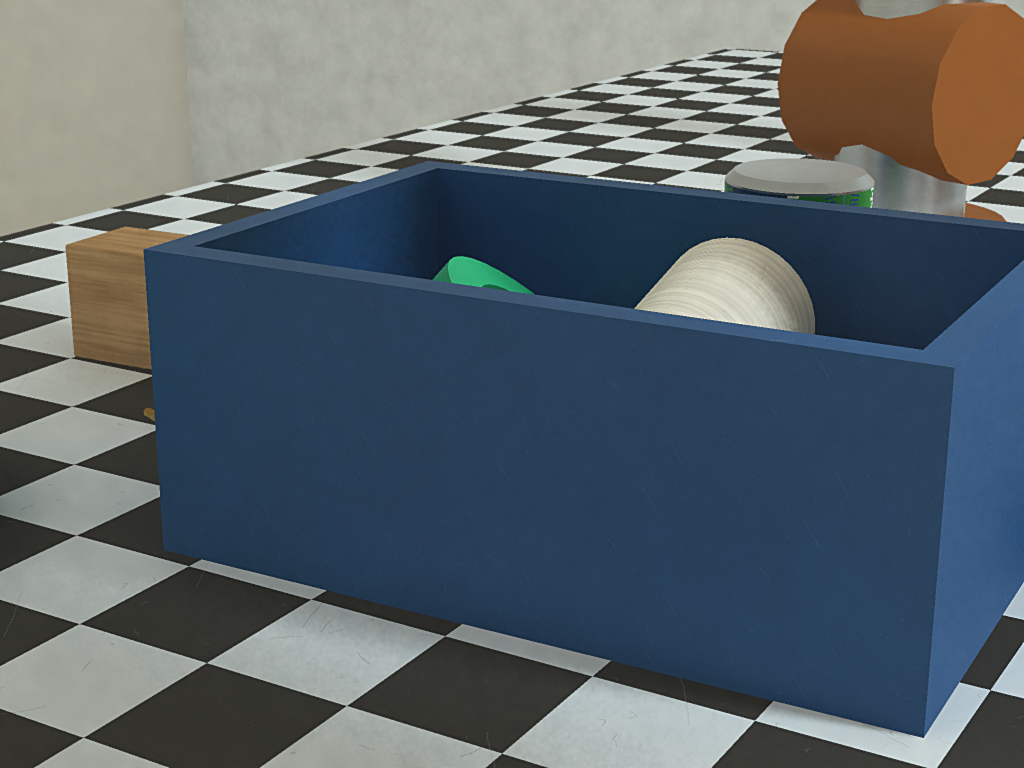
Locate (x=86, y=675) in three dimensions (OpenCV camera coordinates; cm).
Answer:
(-14.1, 9.7, 57.1)

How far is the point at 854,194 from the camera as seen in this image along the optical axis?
2.439 feet

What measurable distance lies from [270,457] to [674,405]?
0.166m

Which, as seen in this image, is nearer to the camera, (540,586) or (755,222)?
(540,586)

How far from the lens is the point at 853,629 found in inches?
21.00

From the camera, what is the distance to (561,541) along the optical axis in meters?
0.578

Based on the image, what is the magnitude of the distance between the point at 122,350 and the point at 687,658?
434mm

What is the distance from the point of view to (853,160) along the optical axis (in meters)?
1.049

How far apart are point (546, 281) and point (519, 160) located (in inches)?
27.22

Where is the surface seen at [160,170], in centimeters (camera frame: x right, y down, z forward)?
(-85.4, -51.9, 418.0)

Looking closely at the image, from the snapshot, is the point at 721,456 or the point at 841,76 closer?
the point at 721,456

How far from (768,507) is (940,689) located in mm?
80

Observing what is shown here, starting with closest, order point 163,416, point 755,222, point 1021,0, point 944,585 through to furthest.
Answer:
point 944,585 < point 163,416 < point 755,222 < point 1021,0

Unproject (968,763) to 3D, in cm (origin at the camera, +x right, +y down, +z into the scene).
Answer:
(13.7, 11.4, 51.7)

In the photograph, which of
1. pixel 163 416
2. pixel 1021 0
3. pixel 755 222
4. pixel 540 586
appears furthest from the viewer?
pixel 1021 0

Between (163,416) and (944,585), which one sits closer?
(944,585)

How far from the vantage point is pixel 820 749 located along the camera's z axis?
1.723ft

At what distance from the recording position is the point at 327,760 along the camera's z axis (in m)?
0.519

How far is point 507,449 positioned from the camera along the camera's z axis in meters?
0.578

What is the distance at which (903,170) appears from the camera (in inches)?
40.67

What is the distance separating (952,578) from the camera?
534mm

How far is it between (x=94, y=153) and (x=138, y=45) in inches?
11.24

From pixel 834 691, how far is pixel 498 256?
303 mm
